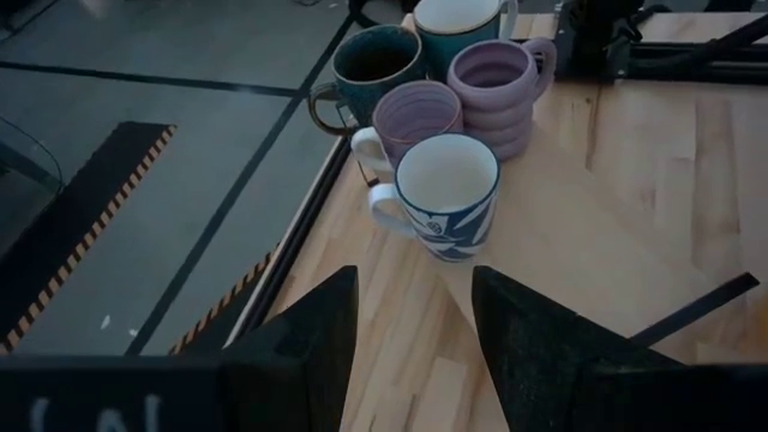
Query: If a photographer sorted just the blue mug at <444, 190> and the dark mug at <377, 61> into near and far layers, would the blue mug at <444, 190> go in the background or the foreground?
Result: the foreground
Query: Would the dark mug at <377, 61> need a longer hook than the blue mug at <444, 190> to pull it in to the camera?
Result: yes
